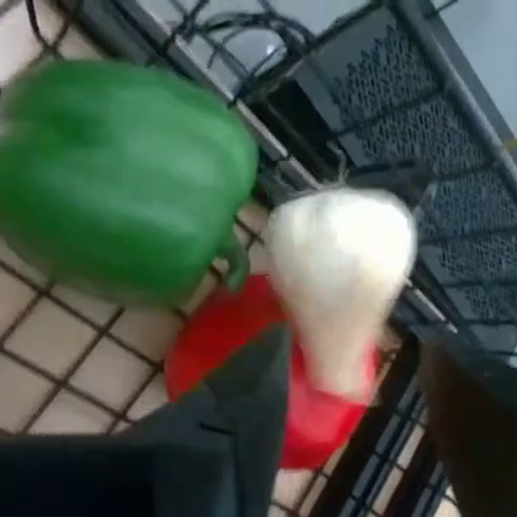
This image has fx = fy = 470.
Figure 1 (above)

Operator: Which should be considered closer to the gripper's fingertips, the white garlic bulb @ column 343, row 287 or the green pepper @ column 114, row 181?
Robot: the white garlic bulb
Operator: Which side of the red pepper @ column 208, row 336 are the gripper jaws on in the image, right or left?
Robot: right
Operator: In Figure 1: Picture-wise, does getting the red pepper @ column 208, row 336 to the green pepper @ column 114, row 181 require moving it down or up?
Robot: up
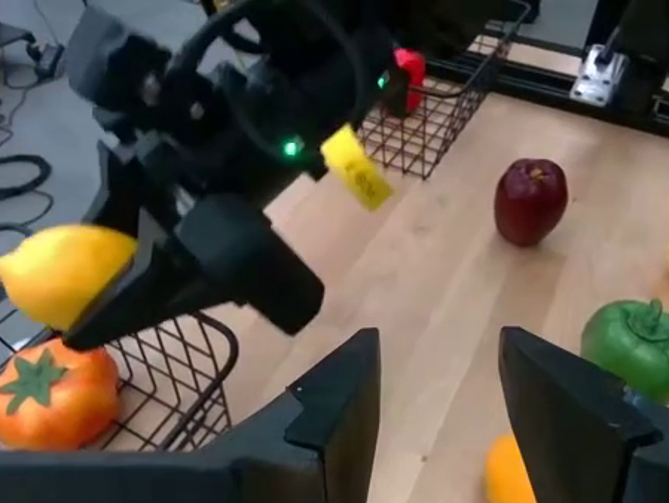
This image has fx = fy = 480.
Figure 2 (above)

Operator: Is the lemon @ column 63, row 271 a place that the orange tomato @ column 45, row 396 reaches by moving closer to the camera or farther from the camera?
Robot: closer
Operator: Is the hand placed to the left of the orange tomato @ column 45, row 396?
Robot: no
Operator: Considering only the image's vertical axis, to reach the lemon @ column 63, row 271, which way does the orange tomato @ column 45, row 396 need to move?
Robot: up
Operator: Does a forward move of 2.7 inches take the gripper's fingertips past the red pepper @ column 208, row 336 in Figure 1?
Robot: yes
